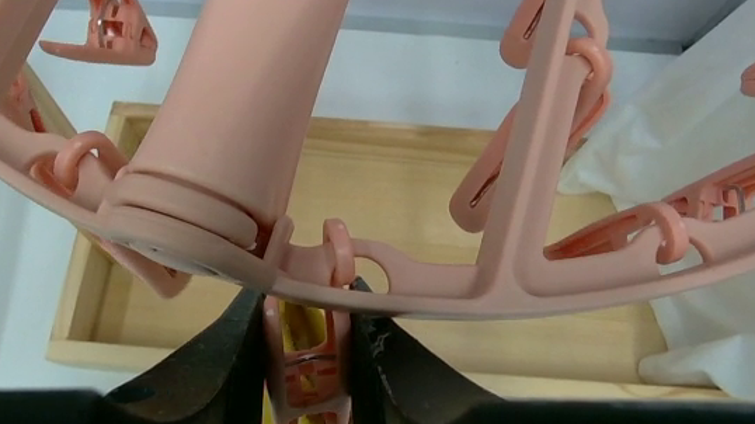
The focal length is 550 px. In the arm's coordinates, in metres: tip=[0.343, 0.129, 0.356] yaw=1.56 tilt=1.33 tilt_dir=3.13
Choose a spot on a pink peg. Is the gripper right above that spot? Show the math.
Pink peg: pixel (303, 375)
Spot straight below the gripper: (309, 418)
Error right in the image ~ -0.001 m
Error up in the image ~ -0.027 m, after correcting for the viewing angle (in raw pixels, the point is above the landing spot)
Image right, in the arm's axes = (cos(yaw), sin(yaw)) = (cos(1.56), sin(1.56)) = (0.011, 1.000)
Image up, in the arm's axes = (-sin(yaw), cos(yaw)) = (-1.000, 0.011)
Move = error right * image right + error up * image up = -0.001 * (0.011, 1.000) + (-0.027) * (-1.000, 0.011) = (0.027, -0.001) m
New position = tip + move = (0.343, 0.129) + (0.027, -0.001) = (0.370, 0.128) m
Length of the move = sqrt(0.027**2 + (-0.001)**2) = 0.027 m
Lined up (within 0.02 m)? 0.027 >= 0.02, so no
